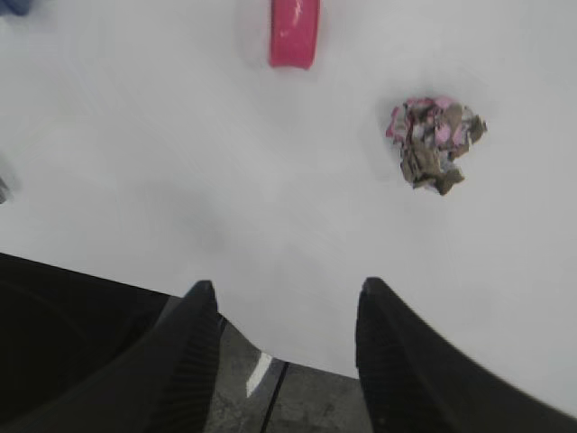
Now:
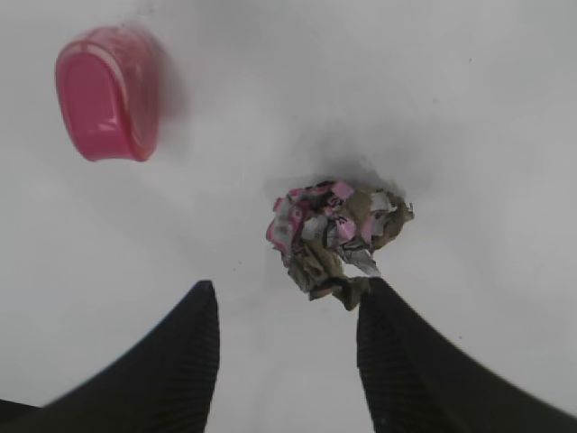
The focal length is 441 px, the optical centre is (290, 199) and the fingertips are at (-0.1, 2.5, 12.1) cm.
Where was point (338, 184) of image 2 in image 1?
[440, 98]
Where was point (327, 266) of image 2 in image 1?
[427, 162]
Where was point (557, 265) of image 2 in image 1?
out of view
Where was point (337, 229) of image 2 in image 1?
[435, 135]
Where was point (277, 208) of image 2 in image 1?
[395, 114]
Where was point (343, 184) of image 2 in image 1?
[443, 98]
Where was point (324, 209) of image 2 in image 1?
[427, 118]
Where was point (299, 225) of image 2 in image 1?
[410, 128]
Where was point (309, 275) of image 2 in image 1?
[413, 169]
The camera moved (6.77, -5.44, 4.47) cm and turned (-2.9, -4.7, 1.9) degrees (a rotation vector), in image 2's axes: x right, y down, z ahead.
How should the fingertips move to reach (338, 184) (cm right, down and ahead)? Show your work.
Match in image 1: (440, 98)
Lens distortion: small
Without the rotation = (440, 98) rotated by (2.9, 4.7, -1.9) degrees = (480, 65)
Shift in x = 480 - 338 = 142 px
Pixels from centre = 480 - 290 = 190 px
Depth = (focal length · move right - pixels from centre · move ahead) / shift = (441 · 6.77 - 190 · 4.47) / 142 = (2985.57 - 849.3) / 142 = 2136.27 / 142 = 15.0 cm
Right of the camera = (x - centre x) · depth / focal length = (338 - 290) · 15.0 / 441 = 1.6 cm
Down from the camera = (y - centre y) · depth / focal length = (184 - 199) · 15.0 / 441 = -0.5 cm
From the fingertips = (right, down, depth) - fingertips = (1.6, -0.5, 15.0) - (-0.1, 2.5, 12.1) = (1.7, -3.0, 2.9) cm
Between the fingers? no
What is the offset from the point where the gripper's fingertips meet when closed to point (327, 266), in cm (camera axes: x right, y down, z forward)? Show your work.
Match in image 1: (427, 162)
Lens distortion: small
Without the rotation = (427, 162) rotated by (2.9, 4.7, -1.9) degrees = (467, 133)
Shift in x = 467 - 327 = 140 px
Pixels from centre = 467 - 290 = 177 px
Depth = (focal length · move right - pixels from centre · move ahead) / shift = (441 · 6.77 - 177 · 4.47) / 140 = (2985.57 - 791.19) / 140 = 2194.38 / 140 = 15.7 cm
Right of the camera = (x - centre x) · depth / focal length = (327 - 290) · 15.7 / 441 = 1.3 cm
Down from the camera = (y - centre y) · depth / focal length = (266 - 199) · 15.7 / 441 = 2.4 cm
From the fingertips = (right, down, depth) - fingertips = (1.3, 2.4, 15.7) - (-0.1, 2.5, 12.1) = (1.4, -0.1, 3.6) cm
Between the fingers? no
